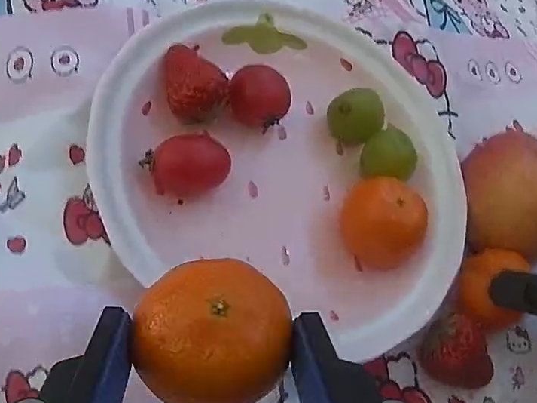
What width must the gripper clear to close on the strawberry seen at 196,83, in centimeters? 3.6 cm.
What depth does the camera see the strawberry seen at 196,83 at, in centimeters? 21.6 cm.
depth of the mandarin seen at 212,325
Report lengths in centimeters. 10.4 cm.
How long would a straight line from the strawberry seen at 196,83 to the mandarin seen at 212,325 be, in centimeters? 14.0 cm.
